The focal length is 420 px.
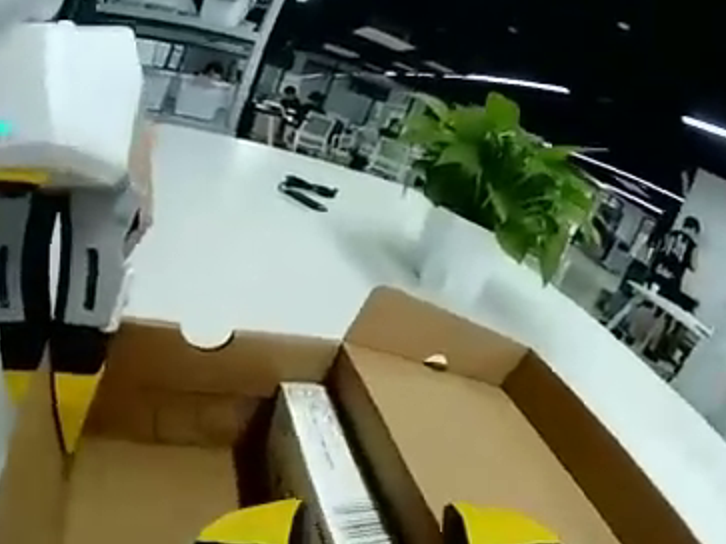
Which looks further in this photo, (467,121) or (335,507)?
(467,121)

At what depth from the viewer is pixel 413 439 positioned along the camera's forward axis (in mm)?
185

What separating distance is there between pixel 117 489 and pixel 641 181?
547.5 centimetres

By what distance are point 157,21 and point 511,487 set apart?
2.456 metres

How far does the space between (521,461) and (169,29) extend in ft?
8.522

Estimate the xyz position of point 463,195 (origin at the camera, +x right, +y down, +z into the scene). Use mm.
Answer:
(151, -119, 623)

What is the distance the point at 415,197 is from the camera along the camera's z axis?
1.654m

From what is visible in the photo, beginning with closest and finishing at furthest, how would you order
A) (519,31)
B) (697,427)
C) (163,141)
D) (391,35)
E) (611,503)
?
(611,503)
(697,427)
(163,141)
(519,31)
(391,35)

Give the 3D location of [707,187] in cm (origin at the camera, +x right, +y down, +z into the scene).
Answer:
(398.7, -111.9, 364.2)

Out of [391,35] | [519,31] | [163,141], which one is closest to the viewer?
[163,141]

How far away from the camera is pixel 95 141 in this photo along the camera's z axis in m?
0.111

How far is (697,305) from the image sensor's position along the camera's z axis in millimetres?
3746

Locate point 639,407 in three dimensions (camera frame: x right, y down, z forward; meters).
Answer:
(0.460, 0.212, 0.565)

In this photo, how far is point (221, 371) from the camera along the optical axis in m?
0.216

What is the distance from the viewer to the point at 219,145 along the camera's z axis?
1263 mm

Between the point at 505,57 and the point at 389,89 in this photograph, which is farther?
the point at 389,89

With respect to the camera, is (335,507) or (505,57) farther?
(505,57)

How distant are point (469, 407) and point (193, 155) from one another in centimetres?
99.5

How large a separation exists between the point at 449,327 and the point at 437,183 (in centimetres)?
41.9

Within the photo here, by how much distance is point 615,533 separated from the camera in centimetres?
18.8

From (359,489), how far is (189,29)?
2.463 m

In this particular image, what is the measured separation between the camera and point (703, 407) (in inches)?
27.48

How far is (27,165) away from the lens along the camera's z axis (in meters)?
0.093
